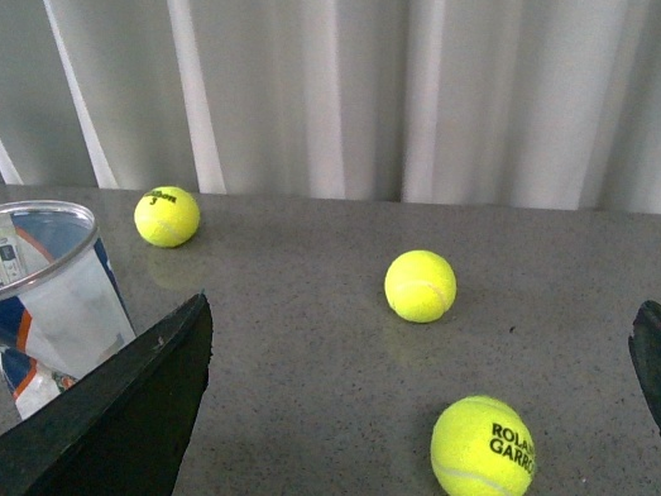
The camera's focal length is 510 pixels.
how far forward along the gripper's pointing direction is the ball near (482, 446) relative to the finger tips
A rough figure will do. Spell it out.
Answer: Eleven centimetres
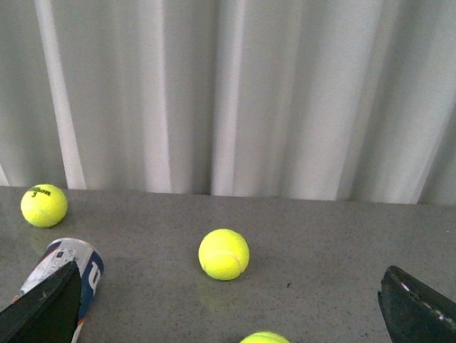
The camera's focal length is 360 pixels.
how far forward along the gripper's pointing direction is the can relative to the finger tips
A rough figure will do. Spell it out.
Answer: Twenty-four centimetres
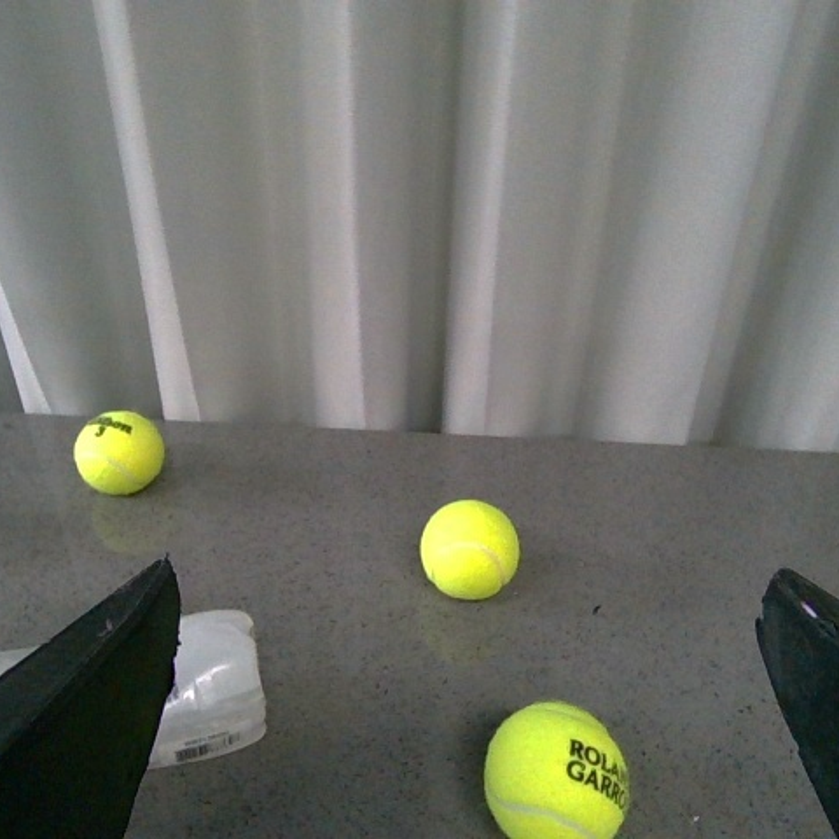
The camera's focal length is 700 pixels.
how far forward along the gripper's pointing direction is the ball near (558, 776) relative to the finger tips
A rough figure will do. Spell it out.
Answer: Eleven centimetres
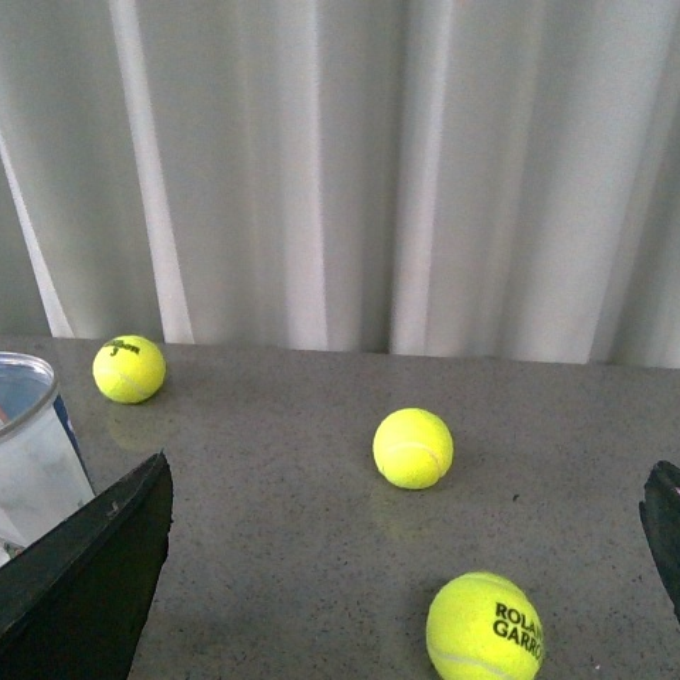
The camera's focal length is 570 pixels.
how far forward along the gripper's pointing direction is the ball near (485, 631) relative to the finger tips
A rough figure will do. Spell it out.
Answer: Eleven centimetres
